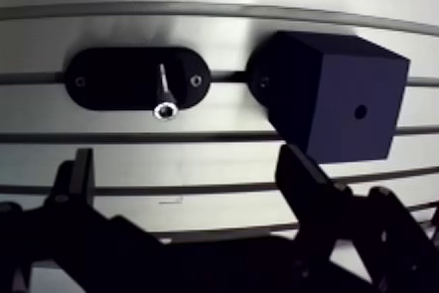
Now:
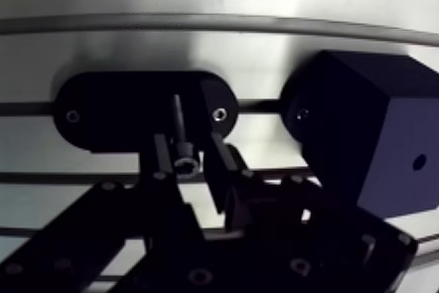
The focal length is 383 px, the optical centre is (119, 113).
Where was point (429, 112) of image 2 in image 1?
[363, 70]
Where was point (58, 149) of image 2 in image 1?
[69, 112]
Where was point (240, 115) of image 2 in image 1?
[213, 83]
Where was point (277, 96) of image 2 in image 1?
[243, 68]
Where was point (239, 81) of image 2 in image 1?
[211, 55]
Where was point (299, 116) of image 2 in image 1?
[263, 84]
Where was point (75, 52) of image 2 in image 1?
[82, 32]
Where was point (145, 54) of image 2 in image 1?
[136, 33]
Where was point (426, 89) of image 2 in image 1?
[361, 54]
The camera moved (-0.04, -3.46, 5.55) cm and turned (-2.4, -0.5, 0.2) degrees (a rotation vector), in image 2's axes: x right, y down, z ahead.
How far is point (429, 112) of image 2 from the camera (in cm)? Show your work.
In image 1: (363, 70)
Lens distortion: too large to triangulate
Estimated depth ≈ 14.2 cm
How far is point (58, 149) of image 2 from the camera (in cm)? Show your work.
In image 1: (69, 112)
Lens distortion: small
With the camera's turn undone = (69, 112) rotated by (2.4, 0.5, -0.2) degrees = (72, 96)
Shift in y = 96 − 149 = -53 px
Pixels from centre = 96 − 113 = -17 px
Depth = (focal length × move down − pixels from centre × move ahead) ÷ shift = (383 × (-3.46) − (-17) × 5.55) ÷ (-53) = (-1325.18 − (-94.35)) ÷ (-53) = -1230.83 ÷ (-53) = 23.2 cm
